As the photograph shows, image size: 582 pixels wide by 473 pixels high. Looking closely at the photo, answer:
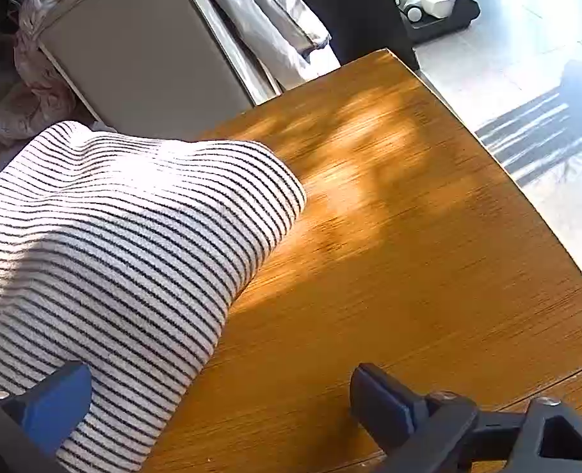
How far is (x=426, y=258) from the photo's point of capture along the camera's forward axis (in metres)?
0.191

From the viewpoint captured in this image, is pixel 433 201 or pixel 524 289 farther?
pixel 433 201

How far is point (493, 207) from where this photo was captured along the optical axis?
19.4cm

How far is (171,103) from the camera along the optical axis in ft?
2.302

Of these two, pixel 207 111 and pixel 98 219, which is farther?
pixel 207 111

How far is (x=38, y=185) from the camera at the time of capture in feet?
0.595

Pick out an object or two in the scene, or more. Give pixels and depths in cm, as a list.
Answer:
- table (407, 272): 19.1 cm

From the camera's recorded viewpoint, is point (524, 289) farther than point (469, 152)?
No

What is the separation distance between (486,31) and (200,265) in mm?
1504

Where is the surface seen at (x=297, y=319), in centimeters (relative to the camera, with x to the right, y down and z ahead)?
(0.3, 3.4, 19.7)

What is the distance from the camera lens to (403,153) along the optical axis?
241mm

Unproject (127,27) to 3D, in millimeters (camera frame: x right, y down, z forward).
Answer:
(-227, -308, 616)

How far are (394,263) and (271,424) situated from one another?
0.082 metres

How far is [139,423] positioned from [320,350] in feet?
0.243

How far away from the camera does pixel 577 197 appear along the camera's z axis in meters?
0.808

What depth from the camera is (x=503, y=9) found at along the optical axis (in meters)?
1.395

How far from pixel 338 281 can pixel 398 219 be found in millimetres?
41

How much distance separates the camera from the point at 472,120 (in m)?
1.076
